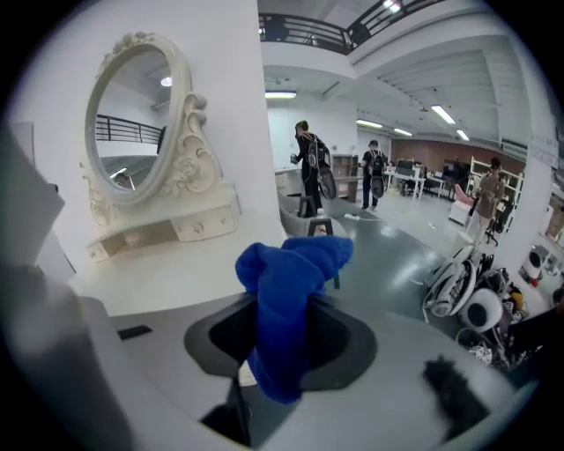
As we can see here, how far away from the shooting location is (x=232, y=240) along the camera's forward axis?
31.8 centimetres

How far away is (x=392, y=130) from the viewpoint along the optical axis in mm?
3125

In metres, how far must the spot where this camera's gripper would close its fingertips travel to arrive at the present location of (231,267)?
0.161

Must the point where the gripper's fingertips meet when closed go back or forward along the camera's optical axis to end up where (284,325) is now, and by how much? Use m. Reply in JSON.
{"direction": "back", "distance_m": 0.028}

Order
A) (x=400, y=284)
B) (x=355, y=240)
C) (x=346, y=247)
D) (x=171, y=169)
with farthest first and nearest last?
(x=355, y=240), (x=400, y=284), (x=171, y=169), (x=346, y=247)

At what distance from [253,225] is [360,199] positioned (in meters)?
3.888

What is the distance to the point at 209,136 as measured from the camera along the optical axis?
0.334 meters

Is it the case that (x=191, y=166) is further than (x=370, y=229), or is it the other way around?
(x=370, y=229)

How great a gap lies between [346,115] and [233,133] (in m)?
3.919

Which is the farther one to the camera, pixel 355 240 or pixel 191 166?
pixel 355 240

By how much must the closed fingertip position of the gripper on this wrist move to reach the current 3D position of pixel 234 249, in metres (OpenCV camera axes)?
(-0.102, -0.002, 0.179)

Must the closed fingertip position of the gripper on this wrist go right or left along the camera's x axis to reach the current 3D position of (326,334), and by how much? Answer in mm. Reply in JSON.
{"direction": "right", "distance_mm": 33}

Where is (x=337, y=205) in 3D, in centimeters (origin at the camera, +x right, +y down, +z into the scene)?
(112.8, -44.3, 261.2)

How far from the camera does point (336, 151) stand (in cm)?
302.0

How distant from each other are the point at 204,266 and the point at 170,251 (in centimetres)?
15.7

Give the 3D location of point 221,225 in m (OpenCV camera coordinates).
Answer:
(-0.162, -0.003, 0.329)

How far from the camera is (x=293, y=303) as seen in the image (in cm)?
8.2

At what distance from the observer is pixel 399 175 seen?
3.239 meters

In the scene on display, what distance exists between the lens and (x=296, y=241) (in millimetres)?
107

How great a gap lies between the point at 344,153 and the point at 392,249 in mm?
2825

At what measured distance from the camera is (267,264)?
0.095 m

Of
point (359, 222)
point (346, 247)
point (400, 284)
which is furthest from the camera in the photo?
point (359, 222)

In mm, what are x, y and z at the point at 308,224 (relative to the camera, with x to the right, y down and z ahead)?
(139, -16, 713)

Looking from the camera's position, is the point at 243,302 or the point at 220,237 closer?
the point at 243,302

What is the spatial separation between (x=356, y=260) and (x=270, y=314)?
143.6 centimetres

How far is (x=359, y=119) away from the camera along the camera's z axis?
10.061 feet

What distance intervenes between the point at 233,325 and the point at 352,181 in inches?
154.49
